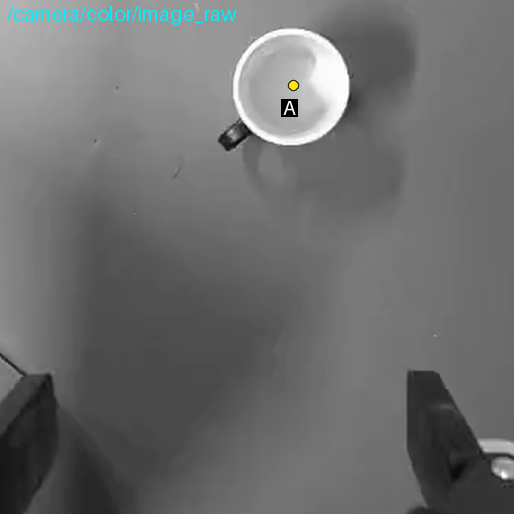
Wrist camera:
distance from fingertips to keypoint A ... 43.8 cm
